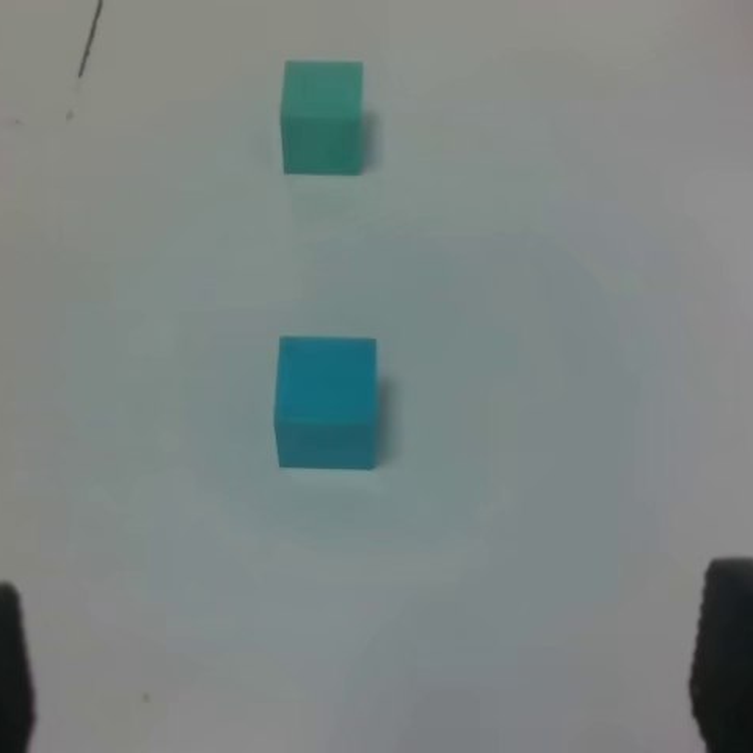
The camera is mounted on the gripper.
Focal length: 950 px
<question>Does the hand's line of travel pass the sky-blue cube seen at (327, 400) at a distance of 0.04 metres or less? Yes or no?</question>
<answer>no</answer>
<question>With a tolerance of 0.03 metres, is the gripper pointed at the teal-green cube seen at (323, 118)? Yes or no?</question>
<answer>yes</answer>
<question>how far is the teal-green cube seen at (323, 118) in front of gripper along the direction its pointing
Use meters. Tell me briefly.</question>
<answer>Still 0.389 metres.</answer>
